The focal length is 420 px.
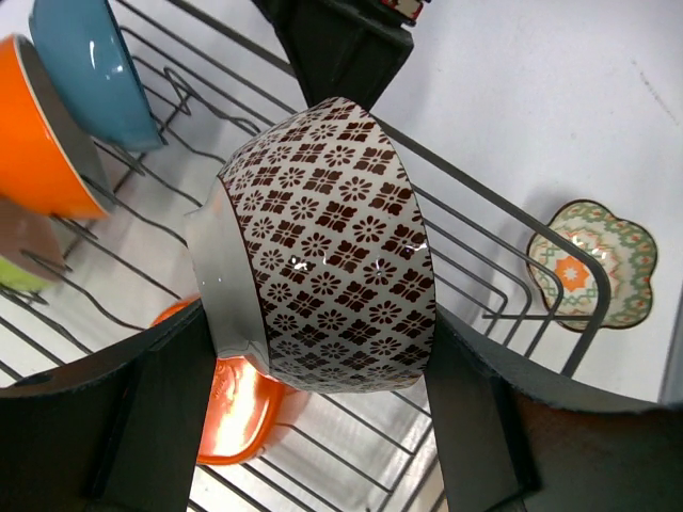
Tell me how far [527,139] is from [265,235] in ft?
1.06

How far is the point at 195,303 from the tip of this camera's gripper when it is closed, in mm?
43

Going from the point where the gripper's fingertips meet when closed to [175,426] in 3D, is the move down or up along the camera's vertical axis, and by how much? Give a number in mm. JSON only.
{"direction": "down", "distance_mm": 25}

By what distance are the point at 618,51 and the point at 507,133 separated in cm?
13.3

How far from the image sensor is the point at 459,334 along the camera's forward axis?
10.8 cm

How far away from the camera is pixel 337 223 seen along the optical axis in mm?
110

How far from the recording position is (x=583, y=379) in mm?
331

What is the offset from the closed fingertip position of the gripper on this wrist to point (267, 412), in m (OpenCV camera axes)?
(-0.034, 0.066, 0.077)

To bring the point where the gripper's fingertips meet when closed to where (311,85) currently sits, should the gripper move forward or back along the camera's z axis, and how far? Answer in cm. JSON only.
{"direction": "forward", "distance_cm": 7.9}

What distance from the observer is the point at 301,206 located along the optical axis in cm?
11.2

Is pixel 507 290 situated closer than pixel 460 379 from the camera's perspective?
No

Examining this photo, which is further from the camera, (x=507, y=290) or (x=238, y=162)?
(x=507, y=290)

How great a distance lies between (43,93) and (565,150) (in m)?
0.38

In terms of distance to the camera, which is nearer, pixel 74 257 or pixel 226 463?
pixel 226 463

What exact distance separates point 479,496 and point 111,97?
10.34 inches

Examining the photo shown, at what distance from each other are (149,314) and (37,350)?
0.09 meters

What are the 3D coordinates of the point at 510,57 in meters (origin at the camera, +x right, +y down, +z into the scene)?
(0.153, -0.181, 0.370)

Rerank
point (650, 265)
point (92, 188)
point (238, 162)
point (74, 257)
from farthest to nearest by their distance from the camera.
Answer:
point (74, 257), point (650, 265), point (92, 188), point (238, 162)

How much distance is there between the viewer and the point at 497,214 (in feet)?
1.14

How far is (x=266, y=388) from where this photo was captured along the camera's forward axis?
22.7 centimetres

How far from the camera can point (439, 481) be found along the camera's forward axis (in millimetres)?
317

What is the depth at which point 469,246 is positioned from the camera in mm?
340

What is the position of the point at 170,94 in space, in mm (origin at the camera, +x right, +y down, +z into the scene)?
(-146, -142, 357)

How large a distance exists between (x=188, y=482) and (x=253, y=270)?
0.06 m

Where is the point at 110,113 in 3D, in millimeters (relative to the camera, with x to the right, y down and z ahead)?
(-135, -85, 243)

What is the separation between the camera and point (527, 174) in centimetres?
35.5

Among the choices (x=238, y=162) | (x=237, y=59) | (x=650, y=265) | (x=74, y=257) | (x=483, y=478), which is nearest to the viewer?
(x=483, y=478)
